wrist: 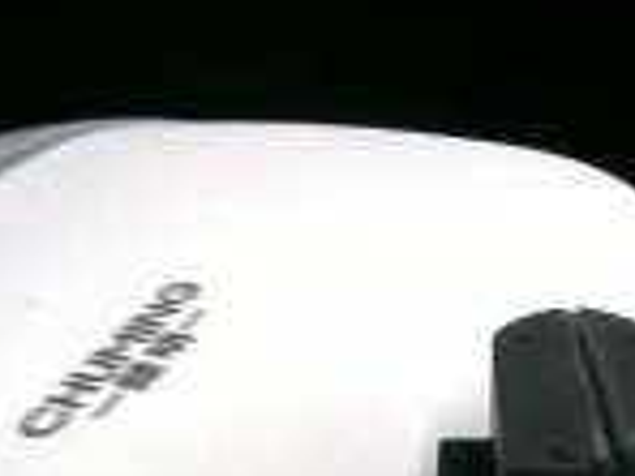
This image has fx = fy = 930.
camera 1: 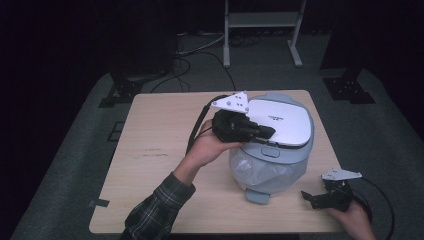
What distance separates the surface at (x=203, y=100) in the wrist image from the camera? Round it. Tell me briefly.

I'd say 1.4 m.

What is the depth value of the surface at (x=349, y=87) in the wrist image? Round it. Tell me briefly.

The surface at (x=349, y=87) in the wrist image sits about 1.3 m away.

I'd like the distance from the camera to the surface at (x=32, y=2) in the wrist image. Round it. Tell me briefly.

1.4 m from the camera.

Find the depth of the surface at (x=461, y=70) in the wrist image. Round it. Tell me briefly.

Maybe 1.3 m.

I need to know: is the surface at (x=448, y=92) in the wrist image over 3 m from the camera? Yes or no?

no

